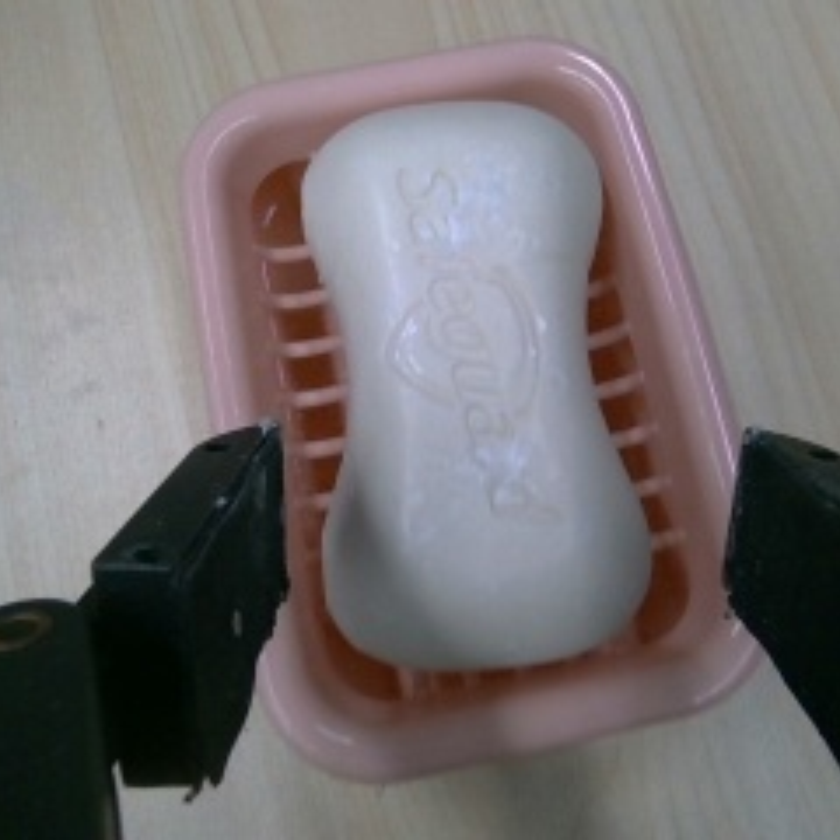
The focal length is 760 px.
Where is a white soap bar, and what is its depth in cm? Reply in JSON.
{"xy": [488, 540], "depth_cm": 10.9}
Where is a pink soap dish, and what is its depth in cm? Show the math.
Pixel: (390, 726)
Endpoints: (411, 62), (531, 751)
Span in the image = √((531 − 411)² + (751 − 62)²) = 699 px
Real span ≈ 12.0 cm
Distance from the camera = focal length × real span ÷ span in the image = 760 × 12.0 ÷ 699 = 13.0 cm
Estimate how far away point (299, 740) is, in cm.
11.7
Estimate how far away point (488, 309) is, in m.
0.115
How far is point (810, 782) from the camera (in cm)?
14.7
